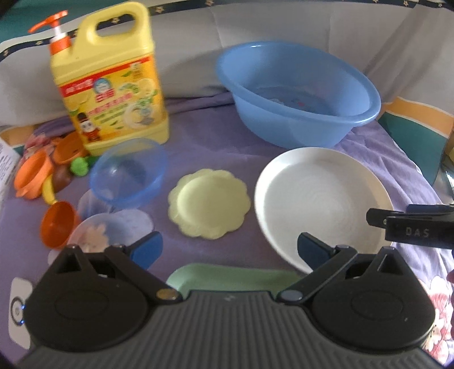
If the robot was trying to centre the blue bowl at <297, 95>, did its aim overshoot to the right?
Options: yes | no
no
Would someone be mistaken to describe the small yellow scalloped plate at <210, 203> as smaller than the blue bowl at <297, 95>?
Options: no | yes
no
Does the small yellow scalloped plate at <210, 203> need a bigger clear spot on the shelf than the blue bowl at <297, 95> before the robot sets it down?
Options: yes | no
no
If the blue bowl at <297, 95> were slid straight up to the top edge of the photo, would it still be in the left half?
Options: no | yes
no
